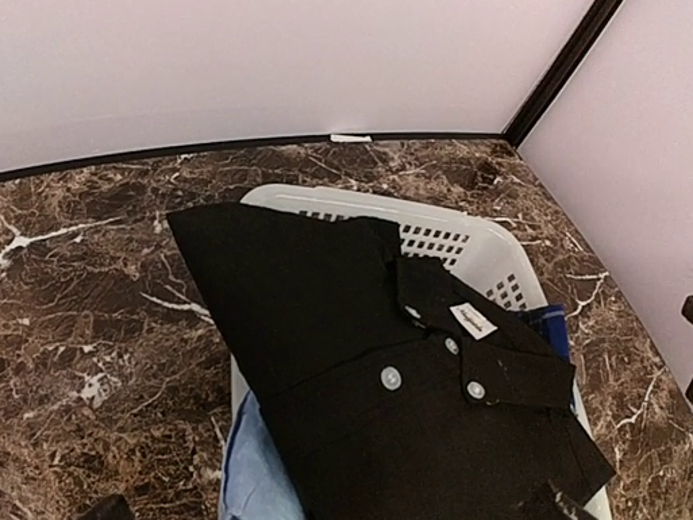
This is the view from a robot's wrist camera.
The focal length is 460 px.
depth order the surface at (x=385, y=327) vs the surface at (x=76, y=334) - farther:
The surface at (x=76, y=334)
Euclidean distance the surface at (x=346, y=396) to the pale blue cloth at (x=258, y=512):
0.067 metres
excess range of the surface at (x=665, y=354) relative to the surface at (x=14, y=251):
0.302 metres
